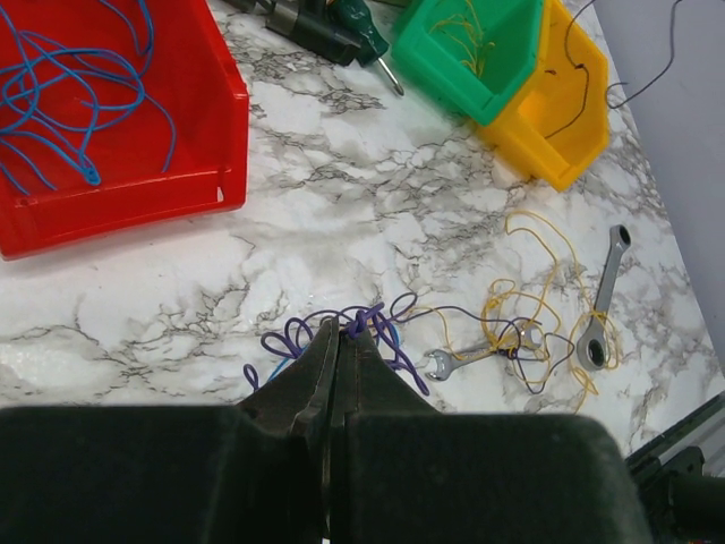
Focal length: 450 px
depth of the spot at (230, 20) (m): 0.330
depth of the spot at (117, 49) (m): 0.271
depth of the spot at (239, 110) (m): 0.228
